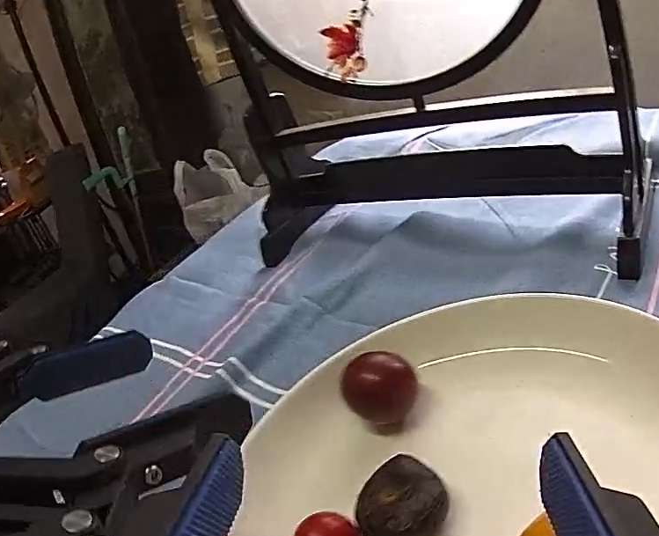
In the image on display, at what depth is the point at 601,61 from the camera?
920mm

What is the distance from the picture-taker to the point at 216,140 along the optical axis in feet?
5.504

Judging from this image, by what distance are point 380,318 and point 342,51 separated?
22.8 cm

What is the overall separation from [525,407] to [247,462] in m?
0.149

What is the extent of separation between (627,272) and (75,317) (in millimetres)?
1944

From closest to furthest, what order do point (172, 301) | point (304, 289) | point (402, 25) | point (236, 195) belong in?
1. point (402, 25)
2. point (304, 289)
3. point (172, 301)
4. point (236, 195)

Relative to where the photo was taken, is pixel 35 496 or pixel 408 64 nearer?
pixel 35 496

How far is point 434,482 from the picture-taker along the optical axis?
0.220m

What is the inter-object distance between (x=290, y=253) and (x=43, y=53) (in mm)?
1930

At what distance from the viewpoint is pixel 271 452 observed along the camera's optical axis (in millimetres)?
278

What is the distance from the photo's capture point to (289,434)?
11.31 inches

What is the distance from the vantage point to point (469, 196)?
1.478 ft

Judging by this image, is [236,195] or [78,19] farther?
[78,19]

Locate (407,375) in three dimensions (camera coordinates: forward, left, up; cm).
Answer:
(27.6, -4.0, -5.6)

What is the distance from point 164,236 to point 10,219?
1.749 metres

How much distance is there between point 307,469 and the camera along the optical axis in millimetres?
278

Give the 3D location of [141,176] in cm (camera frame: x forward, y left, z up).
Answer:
(174.3, 64.0, 31.2)

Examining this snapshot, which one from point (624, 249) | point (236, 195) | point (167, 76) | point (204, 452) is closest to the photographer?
point (204, 452)

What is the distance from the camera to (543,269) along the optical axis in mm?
371

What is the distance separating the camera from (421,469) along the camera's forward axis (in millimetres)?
227

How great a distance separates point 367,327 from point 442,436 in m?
0.133

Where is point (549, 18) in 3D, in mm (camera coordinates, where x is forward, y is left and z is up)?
(940, -424, 510)

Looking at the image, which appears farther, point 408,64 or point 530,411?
point 408,64
